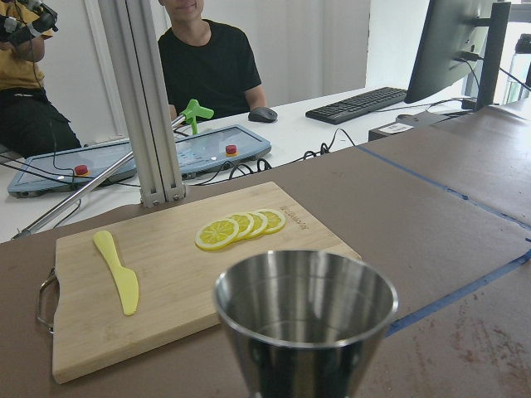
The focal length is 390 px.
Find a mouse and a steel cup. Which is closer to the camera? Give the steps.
Mouse: pixel (264, 115), depth ≈ 129.2 cm
Steel cup: pixel (307, 315), depth ≈ 16.6 cm
Compare the depths: 16.6 < 129.2
Closer to the camera: steel cup
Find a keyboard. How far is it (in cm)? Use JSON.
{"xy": [338, 112], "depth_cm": 128.4}
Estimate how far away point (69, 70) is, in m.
2.142
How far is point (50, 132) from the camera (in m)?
1.242
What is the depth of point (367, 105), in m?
1.328
